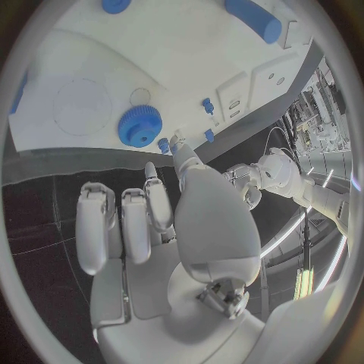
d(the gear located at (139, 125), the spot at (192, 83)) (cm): 8
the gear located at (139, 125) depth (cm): 11
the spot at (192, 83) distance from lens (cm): 10
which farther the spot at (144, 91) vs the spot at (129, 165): spot at (129, 165)
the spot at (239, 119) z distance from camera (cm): 25
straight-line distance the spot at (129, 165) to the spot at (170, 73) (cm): 20
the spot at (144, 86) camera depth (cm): 8
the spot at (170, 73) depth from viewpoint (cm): 7
